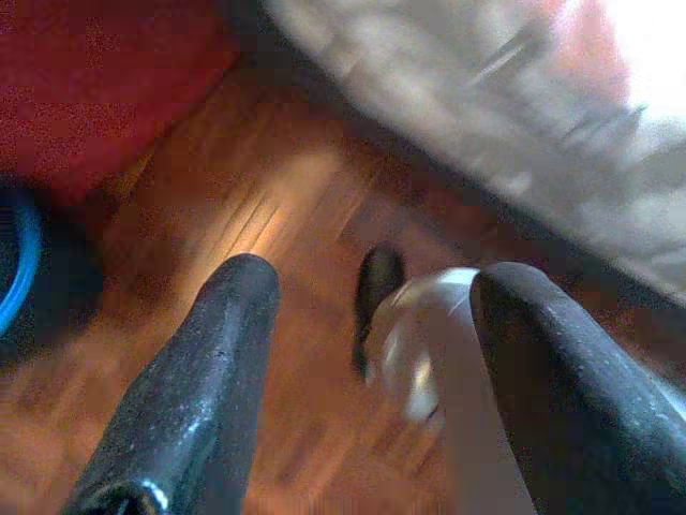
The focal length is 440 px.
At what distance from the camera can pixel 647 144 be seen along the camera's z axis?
0.841ft

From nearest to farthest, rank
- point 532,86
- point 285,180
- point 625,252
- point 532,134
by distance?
point 532,86, point 532,134, point 625,252, point 285,180

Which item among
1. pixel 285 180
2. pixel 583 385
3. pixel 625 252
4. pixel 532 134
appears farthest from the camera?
pixel 285 180

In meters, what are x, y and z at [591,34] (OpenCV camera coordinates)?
(0.127, -0.116, 0.218)

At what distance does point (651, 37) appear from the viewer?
21.4 centimetres

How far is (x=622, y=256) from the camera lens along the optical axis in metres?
0.395

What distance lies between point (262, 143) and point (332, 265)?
0.210 meters

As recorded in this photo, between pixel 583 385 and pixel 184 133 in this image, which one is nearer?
pixel 583 385

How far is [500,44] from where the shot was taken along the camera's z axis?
0.242 metres

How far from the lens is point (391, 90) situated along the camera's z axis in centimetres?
33.4

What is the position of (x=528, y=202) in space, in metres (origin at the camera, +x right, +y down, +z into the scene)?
(0.170, -0.054, 0.393)

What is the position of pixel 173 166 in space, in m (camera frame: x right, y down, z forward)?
(-0.258, -0.142, 0.650)

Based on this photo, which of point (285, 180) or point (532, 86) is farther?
point (285, 180)

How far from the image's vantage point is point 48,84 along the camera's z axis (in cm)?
42.5

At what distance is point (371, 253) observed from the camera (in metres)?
0.650

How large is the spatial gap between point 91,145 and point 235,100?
0.209 meters

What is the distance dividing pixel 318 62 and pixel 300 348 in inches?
16.82

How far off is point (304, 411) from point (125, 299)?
0.326m

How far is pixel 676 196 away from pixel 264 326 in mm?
312

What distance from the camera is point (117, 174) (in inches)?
25.50

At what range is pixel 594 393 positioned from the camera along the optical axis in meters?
0.061

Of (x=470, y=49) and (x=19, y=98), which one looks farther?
(x=19, y=98)

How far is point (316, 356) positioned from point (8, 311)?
1.267 feet
